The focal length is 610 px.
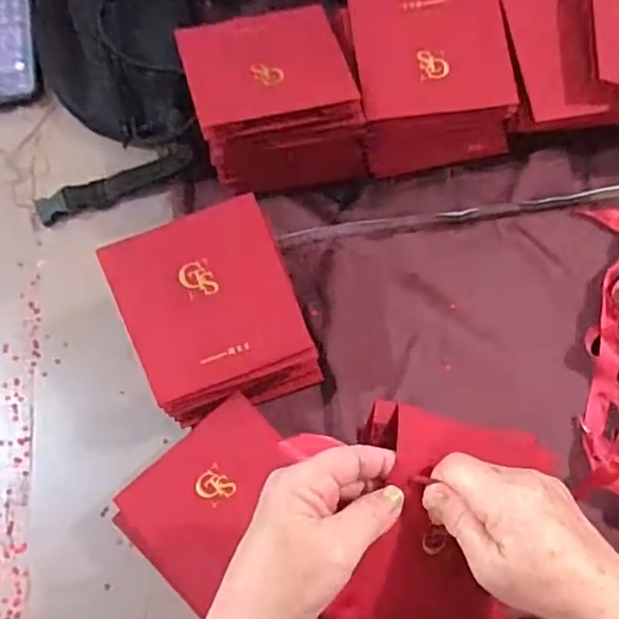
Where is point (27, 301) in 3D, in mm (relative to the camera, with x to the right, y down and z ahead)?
(-272, 3, 660)

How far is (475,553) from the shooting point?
0.293 meters

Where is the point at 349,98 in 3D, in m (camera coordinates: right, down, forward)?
(0.041, -0.175, 0.582)

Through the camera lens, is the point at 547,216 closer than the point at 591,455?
No

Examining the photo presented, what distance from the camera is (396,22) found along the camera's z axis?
0.632 m

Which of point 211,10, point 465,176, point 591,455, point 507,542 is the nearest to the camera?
point 507,542

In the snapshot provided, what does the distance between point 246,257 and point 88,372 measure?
203mm

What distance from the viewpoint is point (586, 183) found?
628 millimetres

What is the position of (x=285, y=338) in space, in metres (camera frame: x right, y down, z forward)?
(-0.018, 0.031, 0.547)

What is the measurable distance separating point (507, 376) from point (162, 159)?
16.18 inches

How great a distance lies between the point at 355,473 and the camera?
316 millimetres

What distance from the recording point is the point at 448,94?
0.606 metres

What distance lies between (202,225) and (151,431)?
0.655ft

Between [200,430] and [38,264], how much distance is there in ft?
0.838

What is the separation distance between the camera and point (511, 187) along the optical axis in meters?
0.636

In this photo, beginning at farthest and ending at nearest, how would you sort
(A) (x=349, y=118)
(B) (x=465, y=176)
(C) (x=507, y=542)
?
(B) (x=465, y=176) → (A) (x=349, y=118) → (C) (x=507, y=542)

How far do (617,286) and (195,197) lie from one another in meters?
0.433

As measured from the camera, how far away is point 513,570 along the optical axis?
10.88 inches

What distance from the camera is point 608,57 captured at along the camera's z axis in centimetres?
59.4

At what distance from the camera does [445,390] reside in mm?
568

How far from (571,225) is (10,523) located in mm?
610

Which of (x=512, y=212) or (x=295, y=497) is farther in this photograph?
(x=512, y=212)

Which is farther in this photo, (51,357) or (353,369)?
(51,357)
